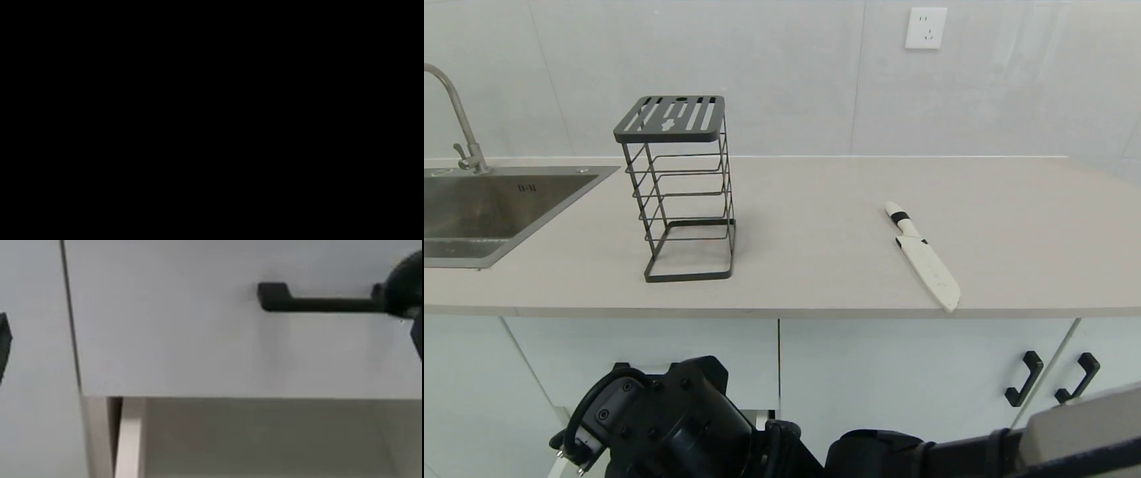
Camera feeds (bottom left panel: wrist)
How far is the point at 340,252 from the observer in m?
0.367

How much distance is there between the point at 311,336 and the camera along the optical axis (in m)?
0.408

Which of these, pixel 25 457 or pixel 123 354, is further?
pixel 25 457

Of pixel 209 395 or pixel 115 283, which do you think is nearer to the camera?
pixel 115 283

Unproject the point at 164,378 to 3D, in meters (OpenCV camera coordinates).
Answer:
(-0.037, 0.016, 0.421)

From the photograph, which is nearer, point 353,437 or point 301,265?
point 301,265

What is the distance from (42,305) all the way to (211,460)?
0.972ft

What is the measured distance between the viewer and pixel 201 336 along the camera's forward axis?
400 millimetres

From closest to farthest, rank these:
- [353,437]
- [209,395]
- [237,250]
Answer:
[237,250] → [209,395] → [353,437]

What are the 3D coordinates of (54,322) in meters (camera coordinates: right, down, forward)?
(-0.113, -0.026, 0.382)

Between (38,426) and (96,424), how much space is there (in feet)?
0.156

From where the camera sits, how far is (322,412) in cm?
66.7

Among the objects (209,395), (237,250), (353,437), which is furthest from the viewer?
(353,437)

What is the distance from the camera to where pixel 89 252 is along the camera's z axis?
1.149 feet

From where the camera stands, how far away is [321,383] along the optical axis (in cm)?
43.7

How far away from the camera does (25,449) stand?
0.457 m

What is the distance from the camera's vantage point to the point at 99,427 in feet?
1.502

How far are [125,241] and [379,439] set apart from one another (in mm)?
425

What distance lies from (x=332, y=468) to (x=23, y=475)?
1.083 feet

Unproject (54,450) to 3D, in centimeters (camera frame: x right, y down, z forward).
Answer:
(-13.7, 8.0, 46.0)

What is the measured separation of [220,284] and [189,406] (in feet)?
0.986

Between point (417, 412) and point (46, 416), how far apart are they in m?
0.367

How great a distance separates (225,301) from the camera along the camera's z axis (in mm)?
383
